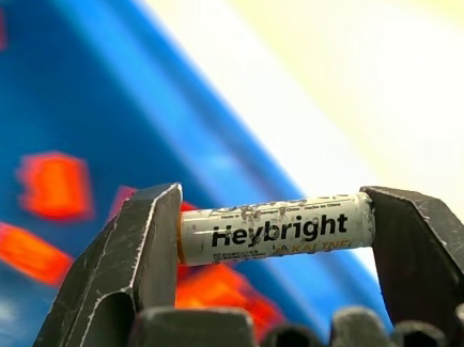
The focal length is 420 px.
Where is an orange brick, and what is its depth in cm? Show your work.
Position in the image: (22, 250)
Edges: (16, 268), (35, 236)
Apparent span = sqrt((35 - 16)^2 + (268 - 236)^2) = 37 px
Physical span: about 1.7 cm
Distance = focal length * physical span / apparent span = 420 * 1.7 / 37 = 19.3 cm
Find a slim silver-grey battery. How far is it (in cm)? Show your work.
Position in the image: (274, 229)
Edges: (272, 202), (278, 256)
Apparent span = sqrt((278 - 272)^2 + (256 - 202)^2) = 54 px
Physical span: about 1.3 cm
Distance = focal length * physical span / apparent span = 420 * 1.3 / 54 = 10.1 cm
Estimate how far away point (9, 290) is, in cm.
19.1
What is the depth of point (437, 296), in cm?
7.0
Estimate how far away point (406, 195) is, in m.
0.086
